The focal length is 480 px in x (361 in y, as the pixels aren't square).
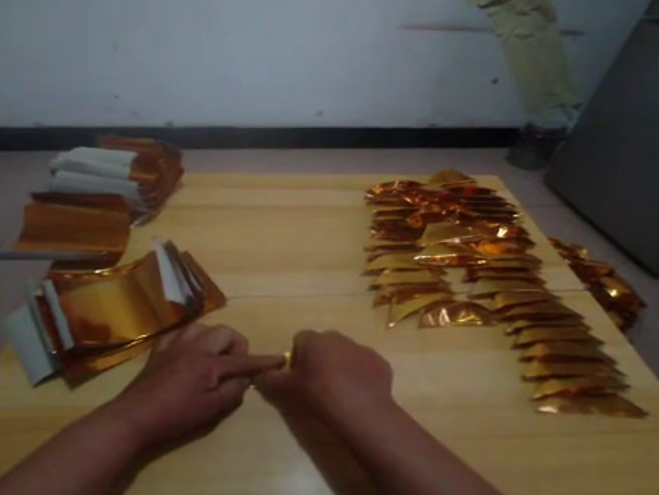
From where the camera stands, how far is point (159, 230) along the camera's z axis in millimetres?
590

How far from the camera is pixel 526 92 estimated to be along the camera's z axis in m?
1.716

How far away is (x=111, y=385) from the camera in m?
0.435

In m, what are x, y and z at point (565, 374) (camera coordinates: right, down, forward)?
(0.217, 0.152, 0.462)

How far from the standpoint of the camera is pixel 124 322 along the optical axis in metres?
0.453

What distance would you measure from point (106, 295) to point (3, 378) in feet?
0.385

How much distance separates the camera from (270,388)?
0.408 m

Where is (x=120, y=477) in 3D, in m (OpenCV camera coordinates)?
(-0.142, 0.205, 0.351)

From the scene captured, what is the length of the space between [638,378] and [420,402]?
0.683 feet

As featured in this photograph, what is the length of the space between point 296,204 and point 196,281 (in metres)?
0.225

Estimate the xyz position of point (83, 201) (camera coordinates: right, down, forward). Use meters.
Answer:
(-0.298, -0.076, 0.574)

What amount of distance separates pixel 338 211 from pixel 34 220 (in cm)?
37.4

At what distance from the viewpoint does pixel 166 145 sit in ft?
2.035

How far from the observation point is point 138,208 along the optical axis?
1.895 ft

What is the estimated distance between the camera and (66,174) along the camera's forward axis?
1.824ft

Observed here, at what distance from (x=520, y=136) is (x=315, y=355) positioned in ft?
5.307

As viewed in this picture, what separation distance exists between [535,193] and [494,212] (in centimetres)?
105.4

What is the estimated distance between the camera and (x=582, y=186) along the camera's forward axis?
1447 mm
